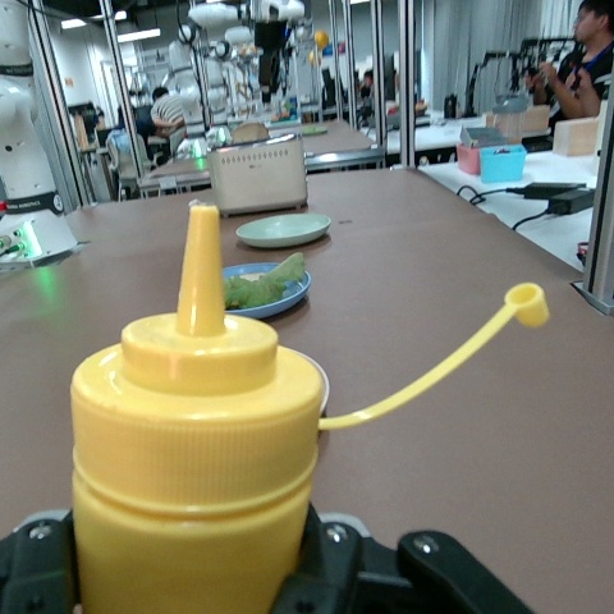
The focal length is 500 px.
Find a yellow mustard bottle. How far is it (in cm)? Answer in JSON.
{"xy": [196, 412], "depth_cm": 8.9}
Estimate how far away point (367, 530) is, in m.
0.33
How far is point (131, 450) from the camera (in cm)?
9.0
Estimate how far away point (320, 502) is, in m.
0.36
